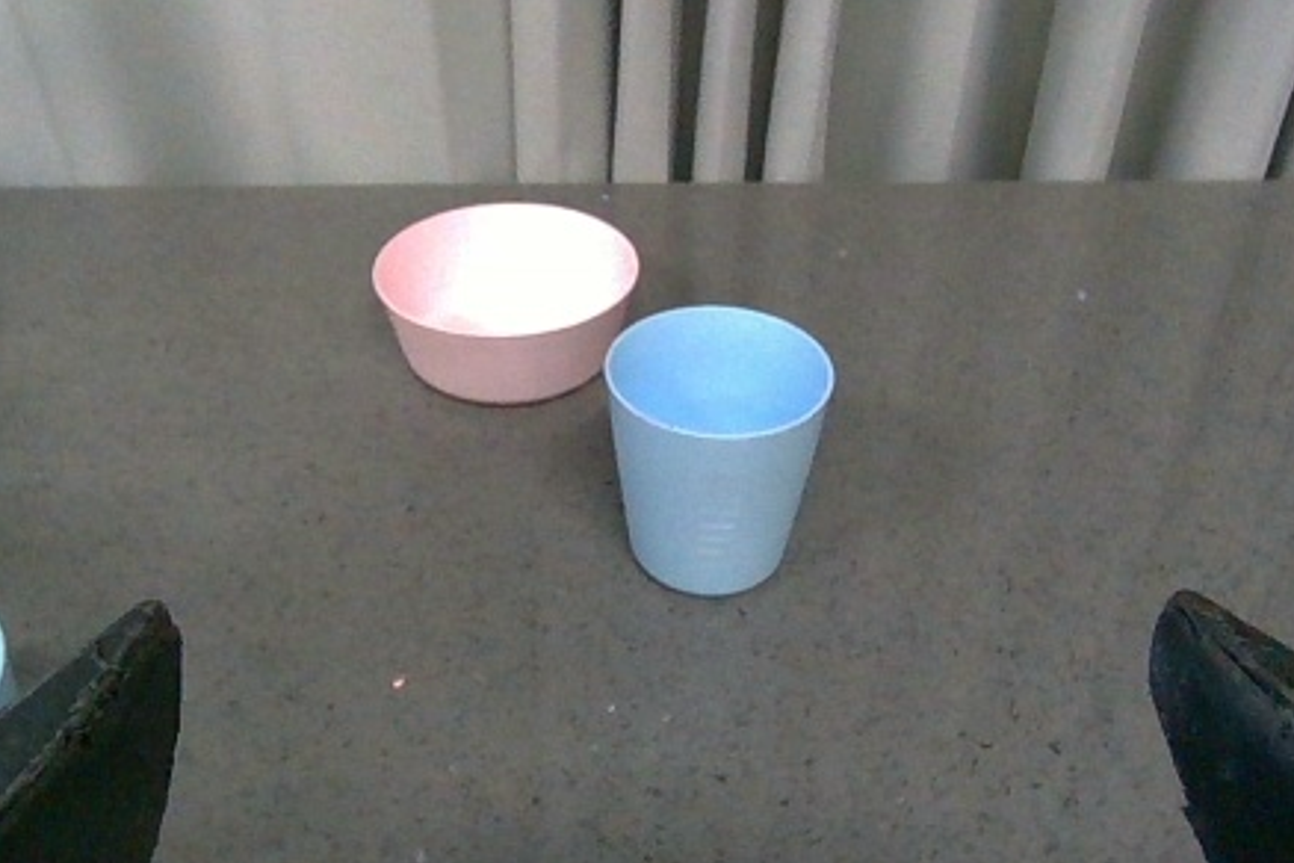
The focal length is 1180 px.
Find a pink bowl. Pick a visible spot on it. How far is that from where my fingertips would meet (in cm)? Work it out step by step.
Where the fingertips would meet: pixel (657, 630), depth ≈ 10.0 cm
Pink bowl: pixel (503, 291), depth ≈ 58.9 cm
Forward = object depth - fingertip depth = 58.9 - 10.0 = 48.9 cm
Right of the fingertips ≈ -3.8 cm
Down from the fingertips ≈ -6.0 cm
Distance = √(forward² + right² + down²) = √(48.9² + (-3.8)² + (-6.0)²) = 49.4 cm
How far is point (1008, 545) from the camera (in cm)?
44.3
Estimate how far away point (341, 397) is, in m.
0.530
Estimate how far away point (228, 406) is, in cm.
52.7
